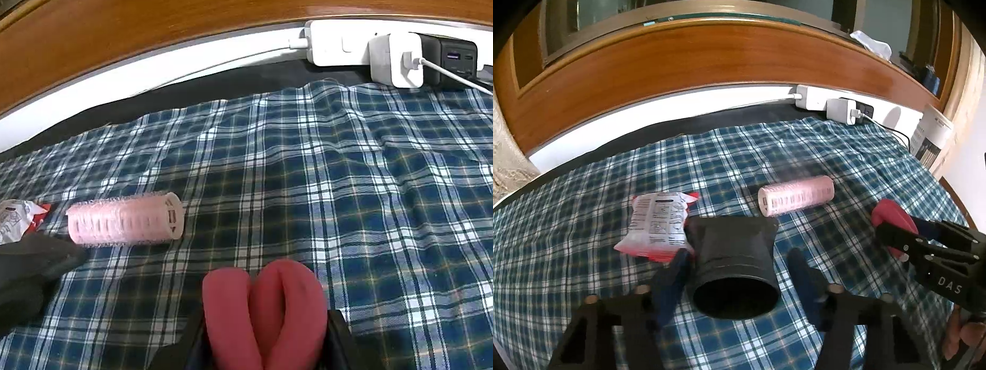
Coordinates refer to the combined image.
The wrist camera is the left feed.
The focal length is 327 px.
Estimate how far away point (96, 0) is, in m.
0.226
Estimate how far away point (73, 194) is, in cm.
22.6
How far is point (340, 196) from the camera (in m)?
0.173
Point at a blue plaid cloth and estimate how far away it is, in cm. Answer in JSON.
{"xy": [448, 244], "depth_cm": 14.1}
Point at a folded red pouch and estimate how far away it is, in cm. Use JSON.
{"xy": [266, 325], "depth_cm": 10.4}
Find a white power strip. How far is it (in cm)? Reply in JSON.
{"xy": [337, 43], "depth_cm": 24.6}
